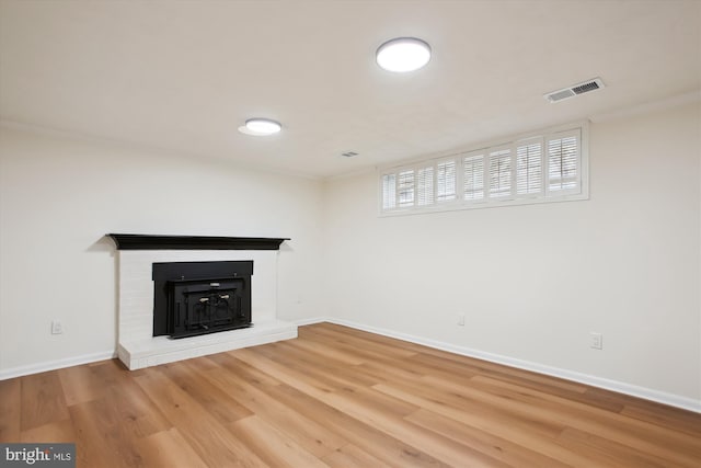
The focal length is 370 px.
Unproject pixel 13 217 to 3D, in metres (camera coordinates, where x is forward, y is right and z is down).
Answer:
(3.42, -3.15, -0.15)

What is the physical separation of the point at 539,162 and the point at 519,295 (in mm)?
1324

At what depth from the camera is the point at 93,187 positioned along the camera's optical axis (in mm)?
3875

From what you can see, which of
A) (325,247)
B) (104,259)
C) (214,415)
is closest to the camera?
(214,415)

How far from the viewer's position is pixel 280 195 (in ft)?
18.0

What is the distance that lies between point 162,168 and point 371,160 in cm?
257

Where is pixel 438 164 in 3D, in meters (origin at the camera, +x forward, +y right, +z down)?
(4.46, 1.07, -0.84)

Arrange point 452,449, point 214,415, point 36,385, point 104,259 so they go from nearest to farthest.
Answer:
point 452,449 < point 214,415 < point 36,385 < point 104,259

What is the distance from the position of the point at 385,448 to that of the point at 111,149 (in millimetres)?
4012

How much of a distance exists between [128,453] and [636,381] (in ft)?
12.1

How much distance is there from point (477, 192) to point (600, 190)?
1181 millimetres

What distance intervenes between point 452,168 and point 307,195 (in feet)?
7.97

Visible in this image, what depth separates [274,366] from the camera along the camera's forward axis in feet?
12.0

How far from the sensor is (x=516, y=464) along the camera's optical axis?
2.02 m

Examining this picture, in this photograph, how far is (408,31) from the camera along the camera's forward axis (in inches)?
77.0

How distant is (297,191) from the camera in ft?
18.7

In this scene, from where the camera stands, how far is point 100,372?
348 centimetres

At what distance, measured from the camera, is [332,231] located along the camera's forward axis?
19.3ft

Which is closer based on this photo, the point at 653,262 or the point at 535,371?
the point at 653,262

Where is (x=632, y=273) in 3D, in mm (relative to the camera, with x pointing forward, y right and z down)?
(3002, 2313, 323)

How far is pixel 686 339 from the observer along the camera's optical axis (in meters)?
2.76

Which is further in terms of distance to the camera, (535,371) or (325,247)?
(325,247)
